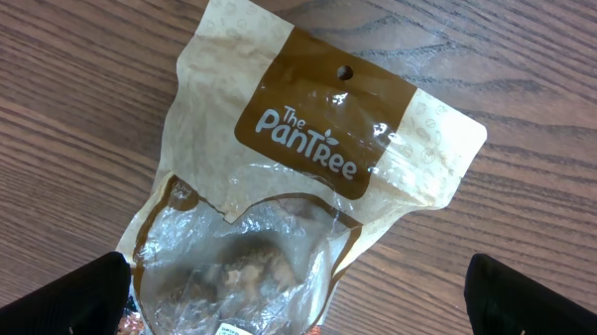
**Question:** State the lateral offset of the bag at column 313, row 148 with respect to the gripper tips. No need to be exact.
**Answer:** 10 mm right

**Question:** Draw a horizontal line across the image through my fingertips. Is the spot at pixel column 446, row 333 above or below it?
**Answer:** below

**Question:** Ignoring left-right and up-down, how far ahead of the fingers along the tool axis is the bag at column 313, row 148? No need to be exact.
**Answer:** 71 mm

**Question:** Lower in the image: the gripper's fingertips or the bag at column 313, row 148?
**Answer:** the gripper's fingertips

